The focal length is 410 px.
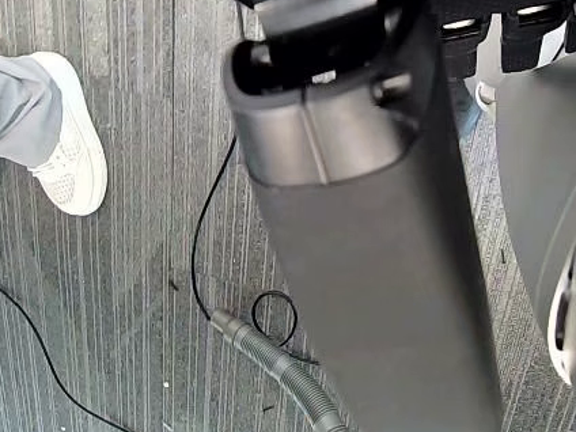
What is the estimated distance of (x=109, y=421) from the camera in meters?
0.885

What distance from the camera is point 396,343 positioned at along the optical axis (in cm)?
5.7

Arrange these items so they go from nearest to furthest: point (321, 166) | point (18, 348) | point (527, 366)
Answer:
1. point (321, 166)
2. point (527, 366)
3. point (18, 348)

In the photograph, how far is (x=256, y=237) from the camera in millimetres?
713

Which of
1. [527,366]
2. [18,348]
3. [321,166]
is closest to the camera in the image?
[321,166]

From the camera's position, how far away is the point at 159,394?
0.841 meters

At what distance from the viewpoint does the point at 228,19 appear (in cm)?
62.4

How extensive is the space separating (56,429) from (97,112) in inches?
26.30

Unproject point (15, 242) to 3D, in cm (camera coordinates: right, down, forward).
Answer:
(-49.7, 4.8, 82.1)

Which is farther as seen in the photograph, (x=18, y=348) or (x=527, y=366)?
(x=18, y=348)

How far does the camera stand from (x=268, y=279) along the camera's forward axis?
73.1 centimetres

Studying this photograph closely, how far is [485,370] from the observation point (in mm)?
60

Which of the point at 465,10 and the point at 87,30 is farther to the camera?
the point at 87,30

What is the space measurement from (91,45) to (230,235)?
14.64 inches

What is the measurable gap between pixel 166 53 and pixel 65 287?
476 millimetres

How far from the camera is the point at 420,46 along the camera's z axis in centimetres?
4.3

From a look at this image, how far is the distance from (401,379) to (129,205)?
2.440 feet

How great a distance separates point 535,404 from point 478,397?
751 millimetres

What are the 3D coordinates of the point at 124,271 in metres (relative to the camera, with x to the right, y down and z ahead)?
(-0.292, 0.099, 0.786)

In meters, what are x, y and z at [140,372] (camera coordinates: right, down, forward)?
(-0.279, 0.301, 0.838)

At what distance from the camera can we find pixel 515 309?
0.607m

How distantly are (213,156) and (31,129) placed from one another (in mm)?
273

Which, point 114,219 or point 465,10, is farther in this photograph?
point 114,219
